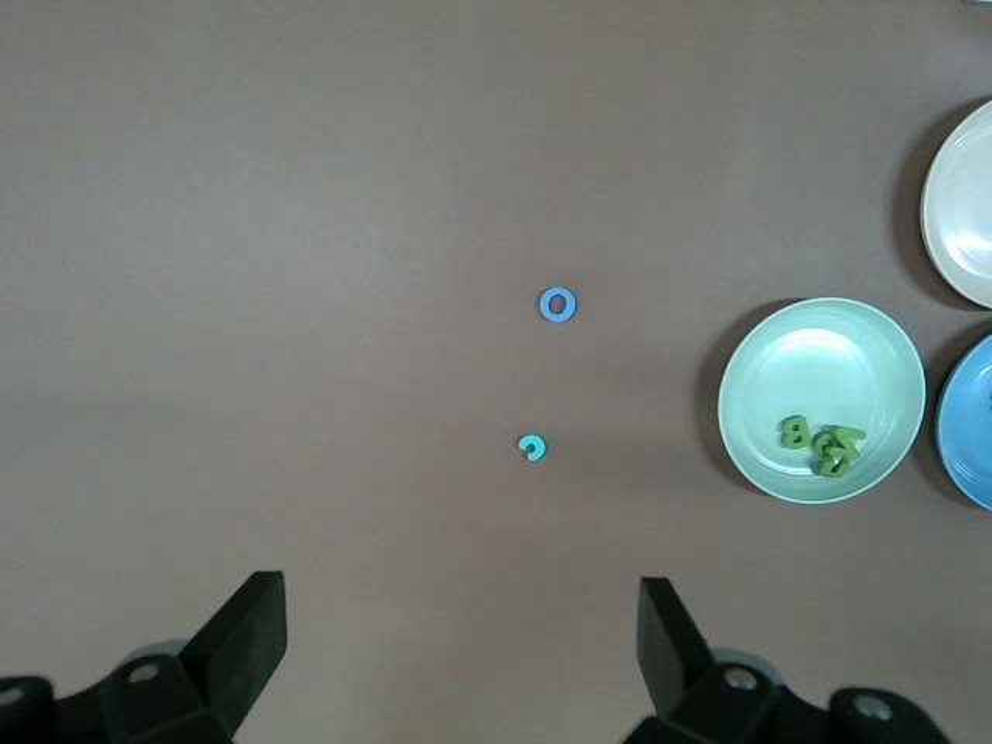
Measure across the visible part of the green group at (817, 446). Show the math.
Physical size: about 7.9 cm
Opposite edges: (781, 438), (859, 456)
Size in pixels = sqrt((859 - 781)^2 + (456 - 438)^2) = 80 px
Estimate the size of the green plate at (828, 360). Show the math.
Physical size: about 19.8 cm
Opposite edges: (746, 476), (896, 326)
Size in pixels = sqrt((896 - 746)^2 + (476 - 326)^2) = 212 px
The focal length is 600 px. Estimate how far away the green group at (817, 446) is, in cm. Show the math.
Distance from the camera = focal length * physical size / size in pixels = 600 * 7.9 / 80 = 59.2 cm
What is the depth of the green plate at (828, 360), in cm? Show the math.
Distance from the camera = focal length * physical size / size in pixels = 600 * 19.8 / 212 = 56.0 cm
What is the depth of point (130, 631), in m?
0.607
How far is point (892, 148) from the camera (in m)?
0.556
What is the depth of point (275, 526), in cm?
59.5
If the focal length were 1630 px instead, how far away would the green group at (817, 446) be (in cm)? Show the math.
Distance from the camera = focal length * physical size / size in pixels = 1630 * 7.9 / 80 = 161.0 cm
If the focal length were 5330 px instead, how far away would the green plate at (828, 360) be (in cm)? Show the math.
Distance from the camera = focal length * physical size / size in pixels = 5330 * 19.8 / 212 = 497.8 cm
